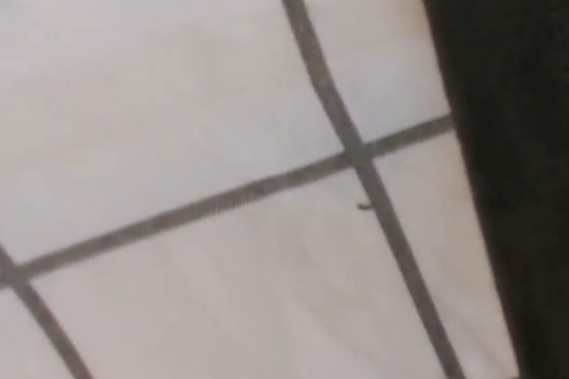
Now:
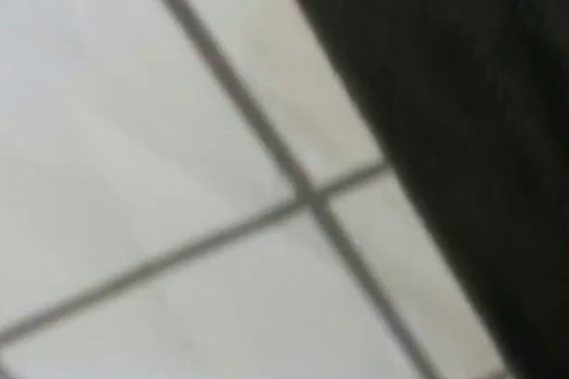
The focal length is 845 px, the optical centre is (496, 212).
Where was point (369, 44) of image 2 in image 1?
[541, 270]
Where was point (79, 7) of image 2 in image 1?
[315, 226]
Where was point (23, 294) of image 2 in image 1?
out of view
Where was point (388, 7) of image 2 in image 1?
[561, 242]
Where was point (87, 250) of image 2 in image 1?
out of view
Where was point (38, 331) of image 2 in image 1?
out of view
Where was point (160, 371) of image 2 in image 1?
out of view
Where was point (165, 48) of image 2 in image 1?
[375, 261]
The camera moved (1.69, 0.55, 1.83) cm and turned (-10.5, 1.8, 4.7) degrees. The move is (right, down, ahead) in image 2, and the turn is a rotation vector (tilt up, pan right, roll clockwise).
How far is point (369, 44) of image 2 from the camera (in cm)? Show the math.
In image 1: (541, 270)
Lens distortion: small
With the camera's turn undone = (541, 270) rotated by (10.5, -1.8, -4.7) degrees = (513, 112)
Shift in x = 513 - 369 = 144 px
Pixels from centre = 513 - 496 = 17 px
Depth = (focal length * move right - pixels from centre * move ahead) / shift = (845 * 1.69 - 17 * 1.83) / 144 = (1428.05 - 31.11) / 144 = 1396.94 / 144 = 9.7 cm
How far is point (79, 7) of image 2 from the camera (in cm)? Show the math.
In image 1: (315, 226)
Lens distortion: small
With the camera's turn undone = (315, 226) rotated by (10.5, -1.8, -4.7) degrees = (280, 86)
Shift in x = 280 - 79 = 201 px
Pixels from centre = 280 - 496 = -216 px
Depth = (focal length * move right - pixels from centre * move ahead) / shift = (845 * 1.69 - (-216) * 1.83) / 201 = (1428.05 - (-395.28)) / 201 = 1823.33 / 201 = 9.1 cm
